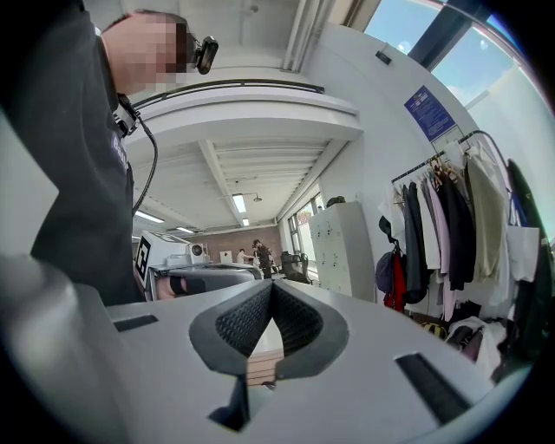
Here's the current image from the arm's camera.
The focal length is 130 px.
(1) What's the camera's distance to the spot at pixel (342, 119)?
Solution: 4.3 feet.
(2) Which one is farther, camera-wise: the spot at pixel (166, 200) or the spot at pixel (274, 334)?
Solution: The spot at pixel (166, 200).
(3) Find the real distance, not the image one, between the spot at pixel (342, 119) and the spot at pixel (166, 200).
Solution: 12.7 feet.
